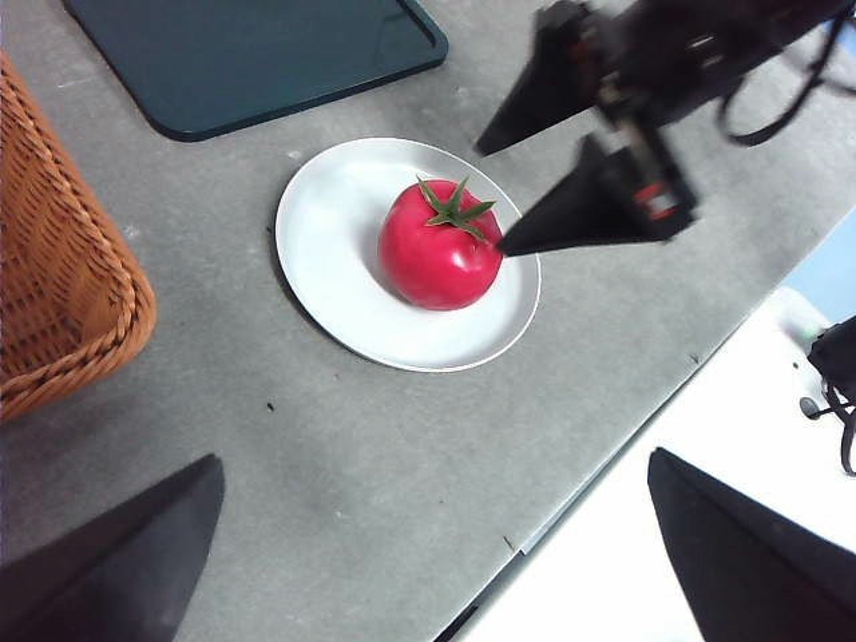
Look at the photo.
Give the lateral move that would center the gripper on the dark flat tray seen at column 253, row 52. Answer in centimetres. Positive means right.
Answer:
-14.0
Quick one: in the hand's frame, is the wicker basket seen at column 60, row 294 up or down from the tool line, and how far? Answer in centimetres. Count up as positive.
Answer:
-2.8
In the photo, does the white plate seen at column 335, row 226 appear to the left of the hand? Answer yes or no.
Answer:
Yes
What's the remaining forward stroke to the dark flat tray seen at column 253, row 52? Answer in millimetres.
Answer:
398
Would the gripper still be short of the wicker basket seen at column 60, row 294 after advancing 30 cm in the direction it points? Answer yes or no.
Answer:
No
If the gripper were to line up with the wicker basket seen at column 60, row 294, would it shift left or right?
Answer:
left
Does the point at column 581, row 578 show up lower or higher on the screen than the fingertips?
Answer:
Lower
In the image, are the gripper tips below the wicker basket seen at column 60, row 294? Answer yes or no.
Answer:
Yes
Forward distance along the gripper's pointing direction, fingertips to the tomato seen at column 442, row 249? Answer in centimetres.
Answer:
25.8
